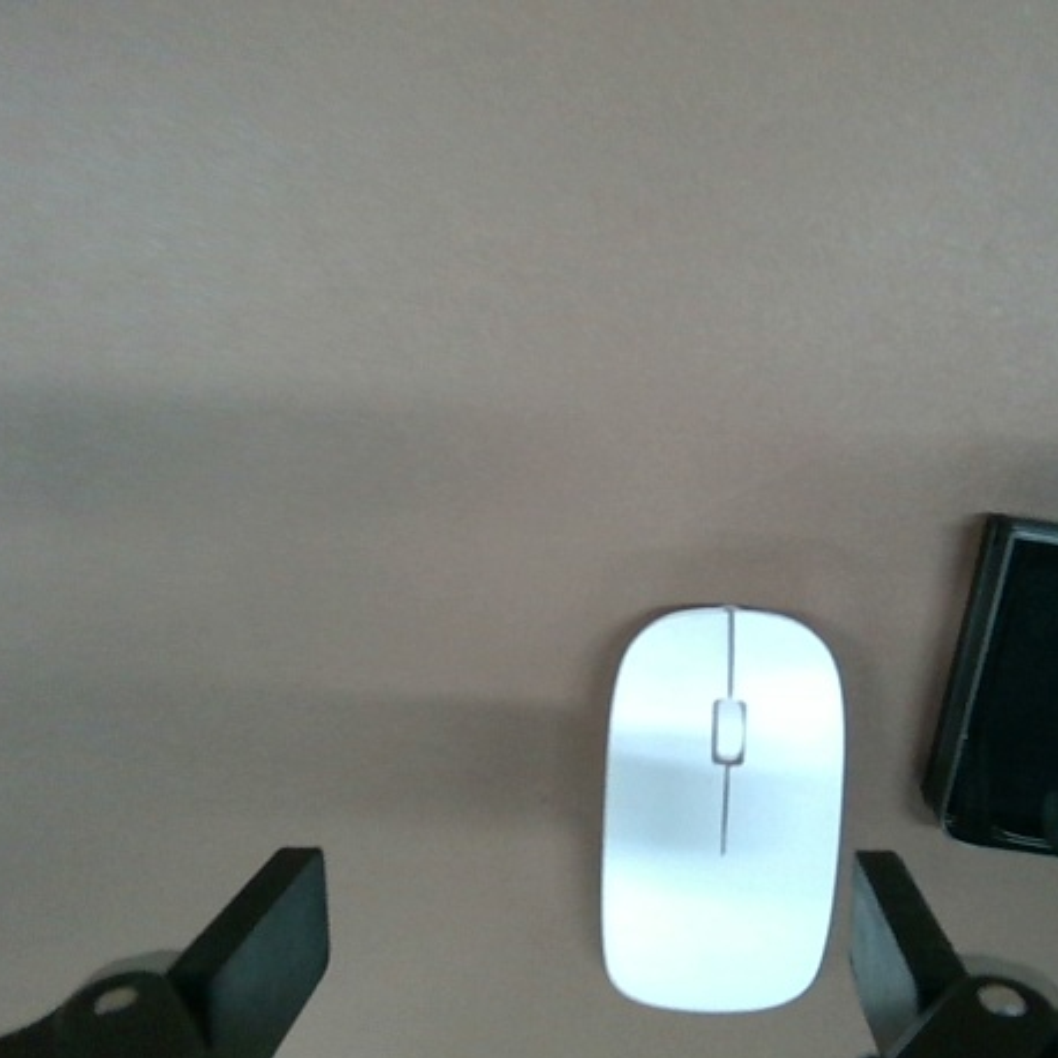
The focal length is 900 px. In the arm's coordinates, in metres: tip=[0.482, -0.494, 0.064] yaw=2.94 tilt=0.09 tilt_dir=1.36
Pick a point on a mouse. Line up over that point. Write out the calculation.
Mouse: at (721, 807)
Spot straight below the gripper: (601, 792)
Gap right in the picture ≈ 0.028 m
Gap up in the picture ≈ -0.003 m
Picture right, in the arm's axes = (cos(yaw), sin(yaw)) = (cos(2.94), sin(2.94)) = (-0.980, 0.200)
Picture up, in the arm's axes = (-sin(yaw), cos(yaw)) = (-0.200, -0.980)
Move = gap right * picture right + gap up * picture up = 0.028 * (-0.980, 0.200) + (-0.003) * (-0.200, -0.980) = (-0.027, 0.009) m
Goal = tip + move = (0.482, -0.494) + (-0.027, 0.009) = (0.455, -0.485) m
Distance to move = sqrt((-0.027)^2 + 0.009^2) = 0.028 m
Lined up to begin with (within 0.02 m)? 0.028 >= 0.02, so no
